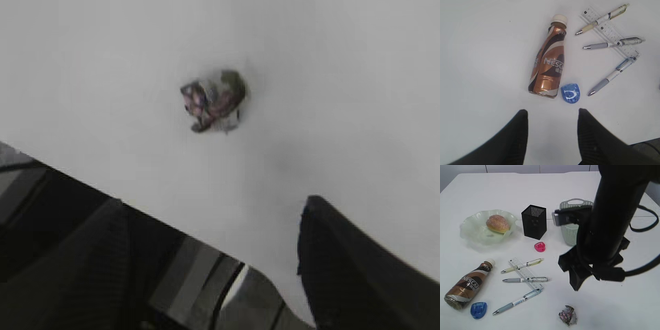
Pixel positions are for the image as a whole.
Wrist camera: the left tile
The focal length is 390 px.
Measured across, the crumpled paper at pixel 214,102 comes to 43mm.
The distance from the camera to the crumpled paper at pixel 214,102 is 257mm.
